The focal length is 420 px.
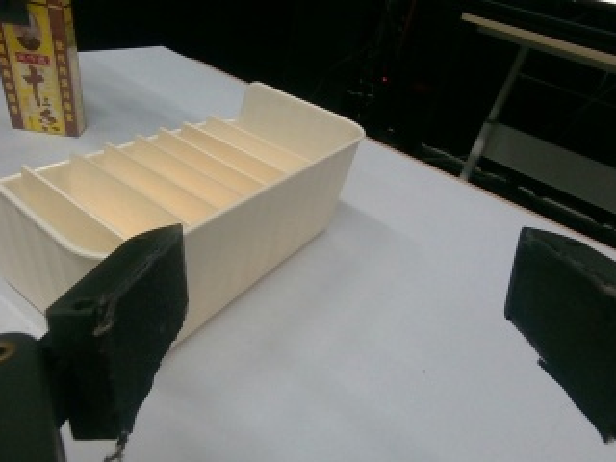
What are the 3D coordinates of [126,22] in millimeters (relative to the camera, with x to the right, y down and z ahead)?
(-448, -515, 1021)

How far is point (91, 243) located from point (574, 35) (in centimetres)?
127.3

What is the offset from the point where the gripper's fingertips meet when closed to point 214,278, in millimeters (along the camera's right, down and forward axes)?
(-59, 19, 115)

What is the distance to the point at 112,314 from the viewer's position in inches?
2.47

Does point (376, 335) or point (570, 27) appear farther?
point (570, 27)

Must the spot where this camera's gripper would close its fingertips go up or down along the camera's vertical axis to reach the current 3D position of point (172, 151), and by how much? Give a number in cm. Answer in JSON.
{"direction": "up", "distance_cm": 6.7}

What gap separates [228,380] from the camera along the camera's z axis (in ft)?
0.757

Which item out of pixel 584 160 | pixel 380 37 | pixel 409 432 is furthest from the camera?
pixel 380 37

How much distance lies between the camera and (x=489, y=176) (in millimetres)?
2130

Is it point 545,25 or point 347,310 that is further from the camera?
point 545,25

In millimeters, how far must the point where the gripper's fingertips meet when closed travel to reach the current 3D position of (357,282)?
213

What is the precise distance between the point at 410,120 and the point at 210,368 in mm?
2157

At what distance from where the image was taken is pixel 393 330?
0.288 meters

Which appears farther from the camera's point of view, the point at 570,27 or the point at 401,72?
the point at 401,72

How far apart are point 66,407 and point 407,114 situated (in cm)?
230.0

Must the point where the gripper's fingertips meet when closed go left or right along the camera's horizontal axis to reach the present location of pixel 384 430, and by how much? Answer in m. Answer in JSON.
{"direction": "right", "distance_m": 0.033}

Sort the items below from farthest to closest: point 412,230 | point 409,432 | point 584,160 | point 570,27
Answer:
point 584,160
point 570,27
point 412,230
point 409,432

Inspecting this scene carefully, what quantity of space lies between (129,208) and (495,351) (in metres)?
0.266

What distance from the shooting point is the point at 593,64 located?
1.072 metres

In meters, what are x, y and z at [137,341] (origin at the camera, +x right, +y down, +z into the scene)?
(-0.029, 0.019, 0.071)

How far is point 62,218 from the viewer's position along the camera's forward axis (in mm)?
234

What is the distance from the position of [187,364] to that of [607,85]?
6.721 ft

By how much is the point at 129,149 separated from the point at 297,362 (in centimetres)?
19.5

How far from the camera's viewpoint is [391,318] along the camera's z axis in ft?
0.973

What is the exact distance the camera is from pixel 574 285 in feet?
0.242

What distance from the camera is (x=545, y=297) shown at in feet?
0.269

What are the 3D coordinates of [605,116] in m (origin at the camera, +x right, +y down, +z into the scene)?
(1.235, -0.476, 1.733)
